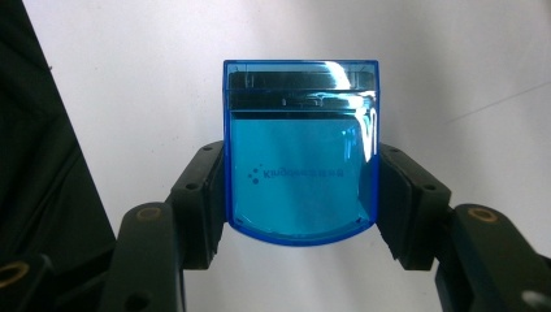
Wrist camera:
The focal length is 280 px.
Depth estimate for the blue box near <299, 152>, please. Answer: Approx. 8.8 cm
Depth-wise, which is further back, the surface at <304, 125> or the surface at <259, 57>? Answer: The surface at <259, 57>
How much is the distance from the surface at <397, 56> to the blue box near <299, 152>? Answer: Approx. 11.3 cm
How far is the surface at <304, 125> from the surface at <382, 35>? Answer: Approx. 11.0 cm
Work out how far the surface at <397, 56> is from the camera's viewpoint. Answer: Approx. 16.2 cm
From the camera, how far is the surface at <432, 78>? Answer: Approx. 16.1 cm
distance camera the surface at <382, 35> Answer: Approx. 16.3 cm
